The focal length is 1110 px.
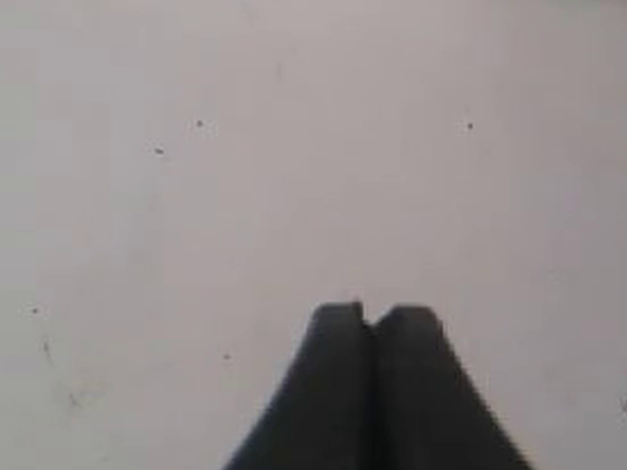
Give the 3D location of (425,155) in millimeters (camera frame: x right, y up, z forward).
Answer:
(32, 22, 315)

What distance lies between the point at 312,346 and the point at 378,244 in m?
0.188

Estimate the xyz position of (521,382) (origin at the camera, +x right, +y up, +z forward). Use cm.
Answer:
(4.8, -3.4, 26.4)

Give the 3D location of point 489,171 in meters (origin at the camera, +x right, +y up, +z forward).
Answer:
(0.049, 0.018, 0.311)

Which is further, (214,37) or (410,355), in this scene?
(214,37)

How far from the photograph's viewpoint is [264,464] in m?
0.087

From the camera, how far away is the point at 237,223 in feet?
0.984

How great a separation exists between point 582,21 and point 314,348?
0.277m

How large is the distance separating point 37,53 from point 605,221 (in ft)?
0.591

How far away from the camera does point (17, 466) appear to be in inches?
9.99

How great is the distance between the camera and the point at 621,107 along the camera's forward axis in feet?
1.077

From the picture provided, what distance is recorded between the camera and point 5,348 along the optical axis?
27.5 centimetres

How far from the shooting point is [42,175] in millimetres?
313

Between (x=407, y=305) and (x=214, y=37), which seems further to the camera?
(x=214, y=37)

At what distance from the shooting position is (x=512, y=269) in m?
0.287

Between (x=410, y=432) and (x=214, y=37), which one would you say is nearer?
(x=410, y=432)

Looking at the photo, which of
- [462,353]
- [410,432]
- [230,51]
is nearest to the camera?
[410,432]

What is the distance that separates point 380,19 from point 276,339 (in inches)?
5.14

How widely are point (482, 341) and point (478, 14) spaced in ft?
0.431

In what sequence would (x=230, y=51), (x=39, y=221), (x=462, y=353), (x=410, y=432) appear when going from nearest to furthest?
1. (x=410, y=432)
2. (x=462, y=353)
3. (x=39, y=221)
4. (x=230, y=51)

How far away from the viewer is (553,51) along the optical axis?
0.347 meters

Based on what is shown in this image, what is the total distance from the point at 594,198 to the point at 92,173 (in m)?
0.138

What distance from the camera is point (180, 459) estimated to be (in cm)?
25.4
